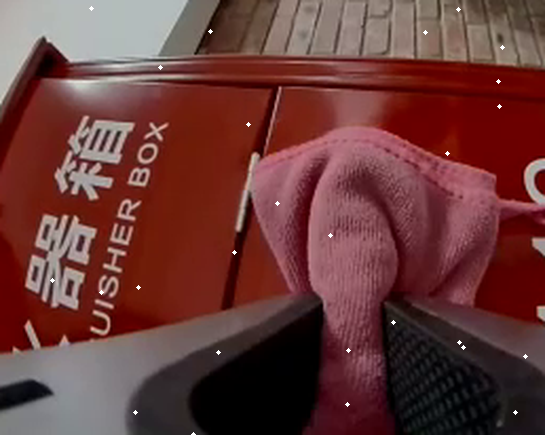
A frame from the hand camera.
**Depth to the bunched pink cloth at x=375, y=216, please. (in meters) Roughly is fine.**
0.10

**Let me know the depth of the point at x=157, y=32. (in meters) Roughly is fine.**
0.60

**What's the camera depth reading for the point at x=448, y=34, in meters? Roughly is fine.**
0.56

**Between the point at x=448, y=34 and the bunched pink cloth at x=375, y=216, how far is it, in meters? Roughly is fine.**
0.71

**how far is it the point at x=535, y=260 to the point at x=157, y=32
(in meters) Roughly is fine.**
0.73

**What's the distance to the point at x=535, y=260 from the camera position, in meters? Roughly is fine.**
0.10

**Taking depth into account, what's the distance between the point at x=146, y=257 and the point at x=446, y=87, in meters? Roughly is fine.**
0.17

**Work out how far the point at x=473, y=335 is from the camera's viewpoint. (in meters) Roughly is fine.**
0.07

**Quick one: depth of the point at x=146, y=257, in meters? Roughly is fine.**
0.16

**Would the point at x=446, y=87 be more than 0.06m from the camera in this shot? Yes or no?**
Yes.

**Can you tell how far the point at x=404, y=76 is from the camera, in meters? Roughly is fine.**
0.14

